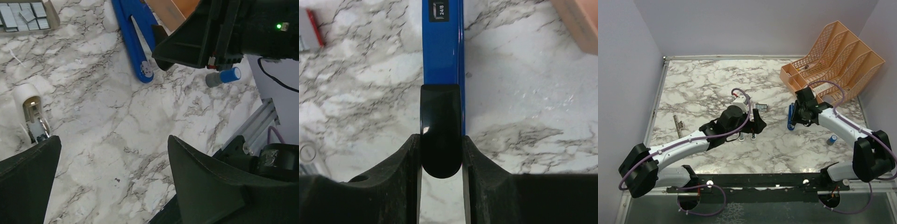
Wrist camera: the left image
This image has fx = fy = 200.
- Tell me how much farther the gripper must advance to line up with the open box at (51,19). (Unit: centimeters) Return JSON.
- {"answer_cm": 18.4}
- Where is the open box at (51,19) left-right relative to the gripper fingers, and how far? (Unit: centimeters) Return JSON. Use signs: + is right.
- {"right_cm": -8.5}
